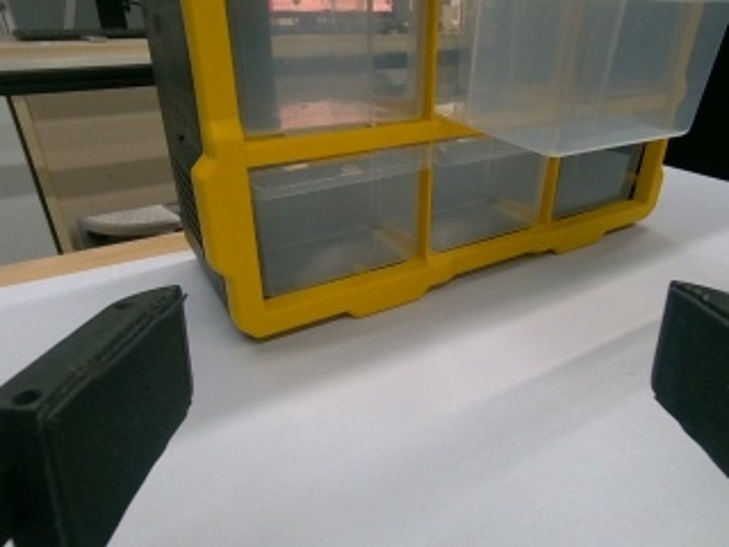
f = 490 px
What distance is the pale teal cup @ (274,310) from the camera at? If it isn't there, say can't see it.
can't see it

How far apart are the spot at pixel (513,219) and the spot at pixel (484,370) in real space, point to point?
about 153 millimetres

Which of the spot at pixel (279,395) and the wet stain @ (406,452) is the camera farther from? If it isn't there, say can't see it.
can't see it

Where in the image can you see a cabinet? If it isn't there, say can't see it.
(342,215)

